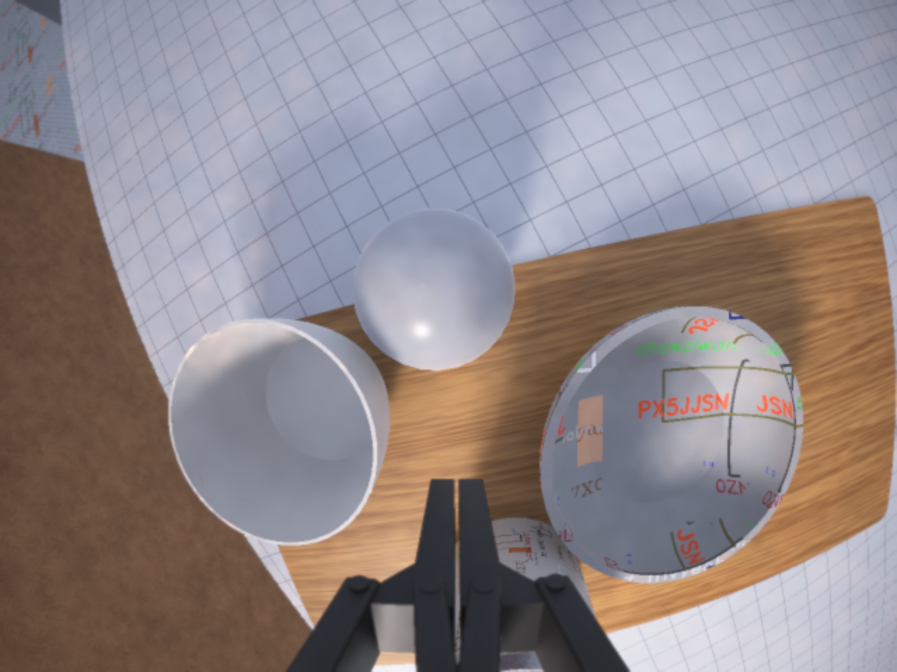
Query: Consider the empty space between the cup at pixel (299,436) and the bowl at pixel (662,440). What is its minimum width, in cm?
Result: 6.4
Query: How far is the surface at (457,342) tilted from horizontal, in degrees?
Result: 43
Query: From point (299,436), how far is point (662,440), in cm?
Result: 19.0
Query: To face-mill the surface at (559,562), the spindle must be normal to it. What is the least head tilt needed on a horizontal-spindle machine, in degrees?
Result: 0
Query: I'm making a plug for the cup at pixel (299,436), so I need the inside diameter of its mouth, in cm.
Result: 8.9
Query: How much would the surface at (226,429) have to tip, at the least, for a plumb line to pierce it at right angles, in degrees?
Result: 80
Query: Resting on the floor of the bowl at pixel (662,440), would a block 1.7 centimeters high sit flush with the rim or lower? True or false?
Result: true
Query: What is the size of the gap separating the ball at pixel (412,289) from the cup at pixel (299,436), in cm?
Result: 0.7
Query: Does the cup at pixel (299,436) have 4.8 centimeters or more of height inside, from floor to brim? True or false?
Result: true
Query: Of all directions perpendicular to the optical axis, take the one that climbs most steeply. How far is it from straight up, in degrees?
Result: 83
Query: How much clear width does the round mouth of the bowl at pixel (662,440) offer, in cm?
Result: 12.4
